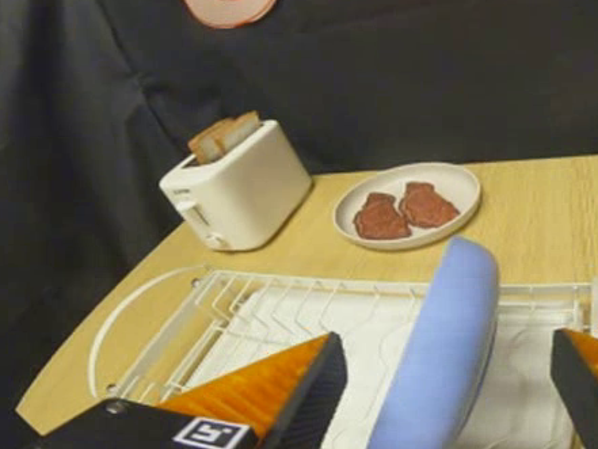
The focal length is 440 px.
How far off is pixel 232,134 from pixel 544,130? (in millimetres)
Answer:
453 millimetres
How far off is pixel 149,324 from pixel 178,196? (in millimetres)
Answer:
212 millimetres
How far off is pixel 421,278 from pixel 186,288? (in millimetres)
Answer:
348 millimetres
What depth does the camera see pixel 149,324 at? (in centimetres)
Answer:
60.4 centimetres
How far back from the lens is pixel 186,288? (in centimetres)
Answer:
63.5 centimetres
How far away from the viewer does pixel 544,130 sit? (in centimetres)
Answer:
55.9 centimetres
